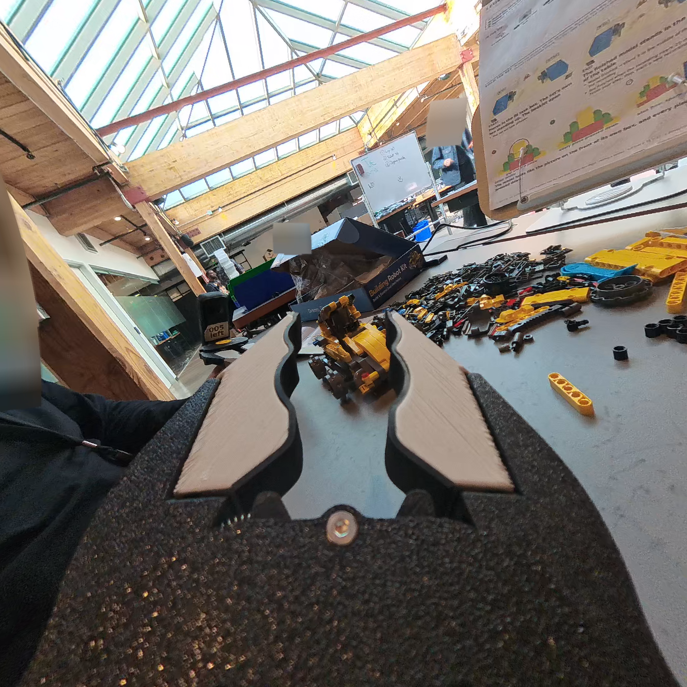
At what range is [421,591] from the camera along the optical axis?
44 millimetres

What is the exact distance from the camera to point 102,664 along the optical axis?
0.038 metres

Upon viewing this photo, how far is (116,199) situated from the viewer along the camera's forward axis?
4.719 m

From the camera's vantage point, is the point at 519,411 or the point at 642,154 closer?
the point at 519,411

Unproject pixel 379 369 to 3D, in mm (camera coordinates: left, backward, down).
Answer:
(-36, -294, 26)

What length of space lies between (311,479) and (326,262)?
1.958 ft

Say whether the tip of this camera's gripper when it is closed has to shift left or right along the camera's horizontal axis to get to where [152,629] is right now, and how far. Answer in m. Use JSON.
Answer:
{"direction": "left", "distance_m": 0.026}

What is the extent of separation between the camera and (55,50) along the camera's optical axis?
3578 mm

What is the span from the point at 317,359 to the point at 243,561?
34.1 cm

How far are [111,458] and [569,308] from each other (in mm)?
526

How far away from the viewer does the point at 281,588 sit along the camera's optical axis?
4.4 cm

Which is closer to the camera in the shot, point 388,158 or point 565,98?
point 565,98

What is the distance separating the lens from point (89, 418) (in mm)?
449

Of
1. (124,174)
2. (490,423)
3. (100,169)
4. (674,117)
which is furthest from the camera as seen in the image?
(124,174)

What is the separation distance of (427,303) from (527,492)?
0.436 meters

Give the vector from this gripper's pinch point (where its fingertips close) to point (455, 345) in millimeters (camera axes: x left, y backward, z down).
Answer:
(-127, -173, 16)

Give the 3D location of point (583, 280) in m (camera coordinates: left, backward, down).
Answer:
(-0.259, -0.310, -0.068)

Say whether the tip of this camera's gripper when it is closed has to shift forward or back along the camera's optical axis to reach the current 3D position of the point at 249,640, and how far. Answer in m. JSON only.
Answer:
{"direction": "back", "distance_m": 0.113}

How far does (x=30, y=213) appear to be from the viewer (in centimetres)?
405.2

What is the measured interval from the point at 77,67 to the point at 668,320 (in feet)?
21.228

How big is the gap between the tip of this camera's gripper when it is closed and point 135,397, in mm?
1100

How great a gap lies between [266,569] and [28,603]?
32.1 cm

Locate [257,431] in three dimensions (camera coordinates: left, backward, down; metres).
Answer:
(0.022, -0.074, 0.023)

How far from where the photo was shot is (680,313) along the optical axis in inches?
8.43

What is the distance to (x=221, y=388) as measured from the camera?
3.47 inches

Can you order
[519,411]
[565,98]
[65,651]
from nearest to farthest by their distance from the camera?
1. [65,651]
2. [519,411]
3. [565,98]
